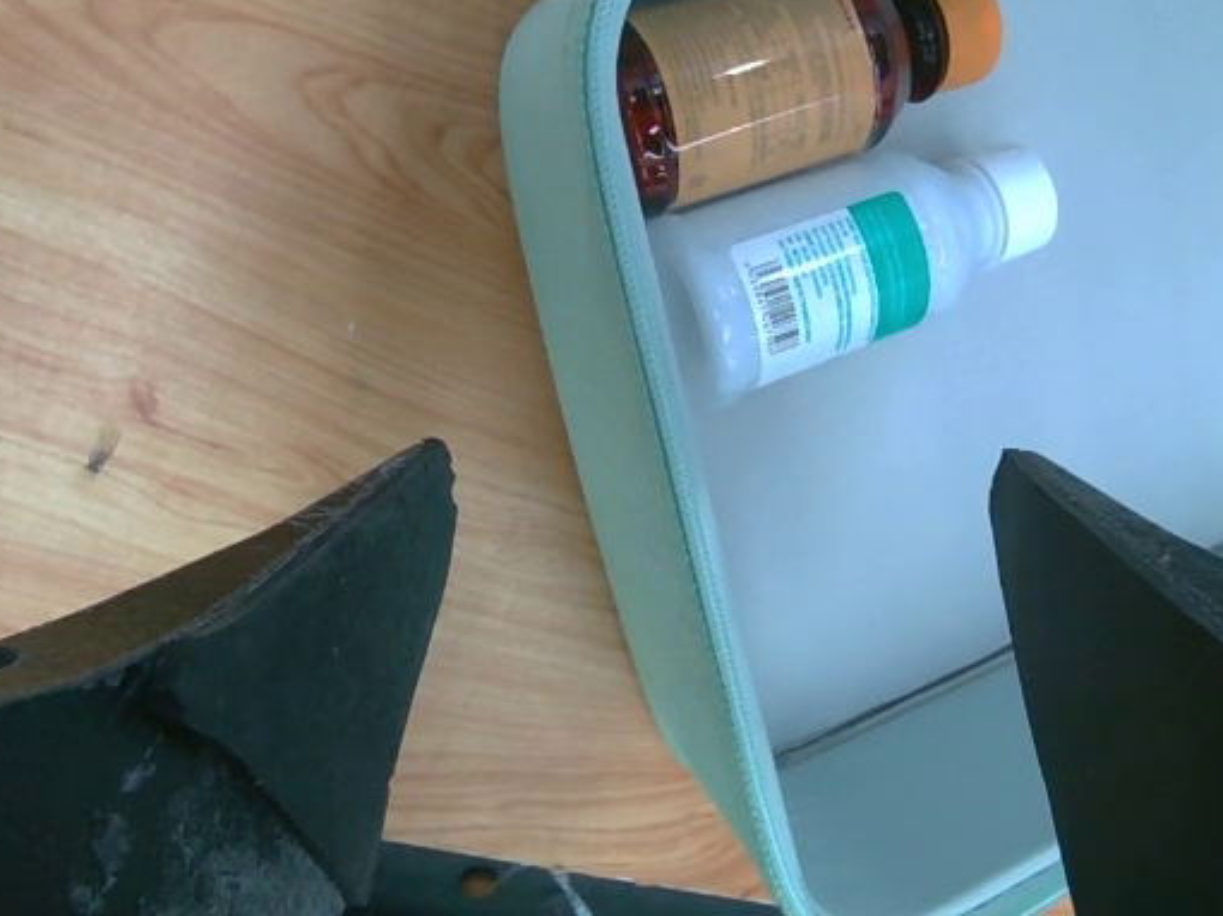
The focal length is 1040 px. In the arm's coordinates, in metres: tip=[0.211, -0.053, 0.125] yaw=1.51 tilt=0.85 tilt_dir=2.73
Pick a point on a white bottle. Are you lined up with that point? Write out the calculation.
White bottle: at (806, 267)
Spot straight below the gripper: (632, 420)
Error right in the image ≈ 0.045 m
Error up in the image ≈ 0.028 m
Image right, in the arm's axes = (cos(yaw), sin(yaw)) = (cos(1.51), sin(1.51)) = (0.061, 0.998)
Image up, in the arm's axes = (-sin(yaw), cos(yaw)) = (-0.998, 0.061)
Move = error right × image right + error up × image up = 0.045 × (0.061, 0.998) + 0.028 × (-0.998, 0.061) = (-0.025, 0.047) m
Goal = tip + move = (0.211, -0.053) + (-0.025, 0.047) = (0.186, -0.006) m
Distance to move = √((-0.025)² + 0.047²) = 0.053 m
Lined up (within 0.02 m)? 0.053 ≥ 0.02, so no
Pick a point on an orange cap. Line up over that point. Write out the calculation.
Orange cap: at (970, 5)
Spot straight below the gripper: (632, 420)
Error right in the image ≈ 0.090 m
Error up in the image ≈ 0.089 m
Image right, in the arm's axes = (cos(yaw), sin(yaw)) = (cos(1.51), sin(1.51)) = (0.061, 0.998)
Image up, in the arm's axes = (-sin(yaw), cos(yaw)) = (-0.998, 0.061)
Move = error right × image right + error up × image up = 0.090 × (0.061, 0.998) + 0.089 × (-0.998, 0.061) = (-0.083, 0.095) m
Goal = tip + move = (0.211, -0.053) + (-0.083, 0.095) = (0.128, 0.042) m
Distance to move = √((-0.083)² + 0.095²) = 0.126 m
Lined up already (within 0.02 m)? 0.126 ≥ 0.02, so no
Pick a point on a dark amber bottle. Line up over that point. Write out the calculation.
Dark amber bottle: at (778, 65)
Spot straight below the gripper: (632, 420)
Error right in the image ≈ 0.037 m
Error up in the image ≈ 0.069 m
Image right, in the arm's axes = (cos(yaw), sin(yaw)) = (cos(1.51), sin(1.51)) = (0.061, 0.998)
Image up, in the arm's axes = (-sin(yaw), cos(yaw)) = (-0.998, 0.061)
Move = error right × image right + error up × image up = 0.037 × (0.061, 0.998) + 0.069 × (-0.998, 0.061) = (-0.067, 0.041) m
Goal = tip + move = (0.211, -0.053) + (-0.067, 0.041) = (0.144, -0.012) m
Distance to move = √((-0.067)² + 0.041²) = 0.079 m
Lined up already (within 0.02 m)? 0.079 ≥ 0.02, so no
